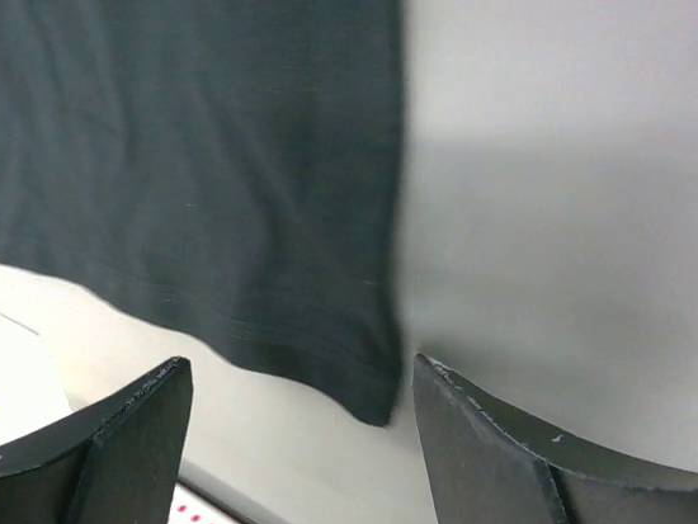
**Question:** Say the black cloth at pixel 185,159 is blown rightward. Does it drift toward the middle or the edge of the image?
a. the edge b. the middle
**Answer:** b

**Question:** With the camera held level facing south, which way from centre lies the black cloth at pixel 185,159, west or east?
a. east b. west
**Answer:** a

